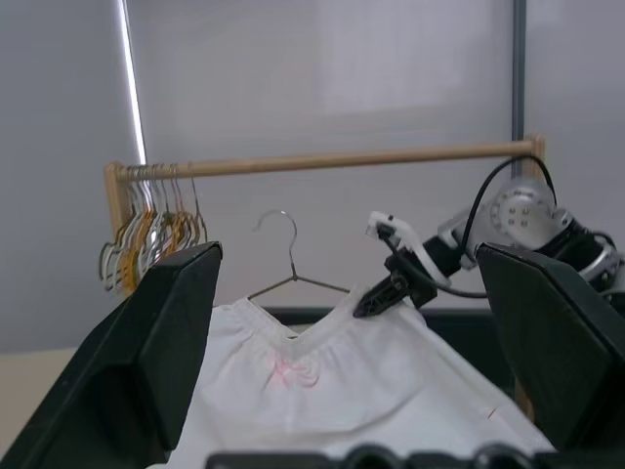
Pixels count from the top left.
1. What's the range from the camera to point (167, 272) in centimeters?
Its depth is about 7.7 cm.
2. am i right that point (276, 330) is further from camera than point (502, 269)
yes
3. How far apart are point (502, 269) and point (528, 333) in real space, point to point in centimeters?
That's roughly 1.8 cm.
